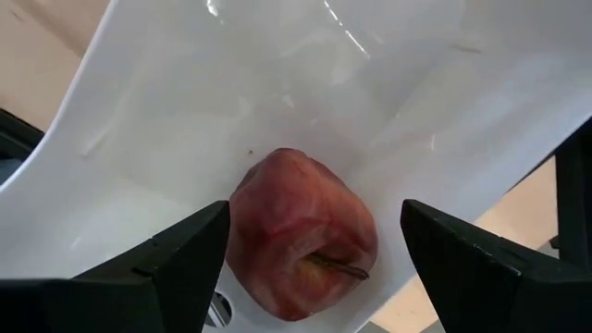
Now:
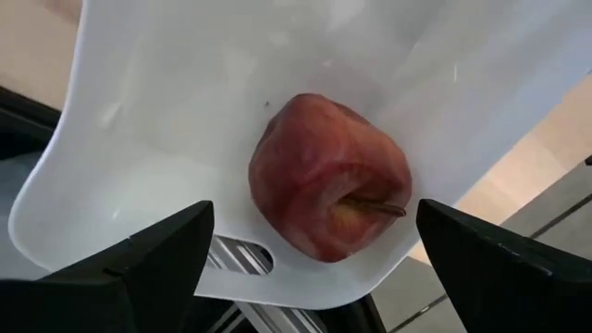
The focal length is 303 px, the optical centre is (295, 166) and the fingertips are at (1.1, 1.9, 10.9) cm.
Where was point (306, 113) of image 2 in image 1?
[284, 167]
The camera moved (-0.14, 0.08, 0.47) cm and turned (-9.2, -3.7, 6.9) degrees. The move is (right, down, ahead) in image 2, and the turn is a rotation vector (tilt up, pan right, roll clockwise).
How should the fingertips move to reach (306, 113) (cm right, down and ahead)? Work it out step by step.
Same point in image 1: (284, 167)
Lens distortion: small
Corrected for the turn = (284, 167) rotated by (9.2, 3.7, -6.9) degrees = (301, 118)
Parallax in x = 301 - 306 = -5 px, too small to triangulate
Depth by eye ≈ 11.9 cm
Right of the camera = (x - centre x) × depth / focal length = (306 - 295) × 11.9 / 303 = 0.4 cm
Down from the camera = (y - centre y) × depth / focal length = (113 - 166) × 11.9 / 303 = -2.1 cm
Offset = (right, down, depth) - fingertips = (0.4, -2.1, 11.9) - (1.1, 1.9, 10.9) = (-0.7, -4.0, 1.0) cm
Between the fingers? no
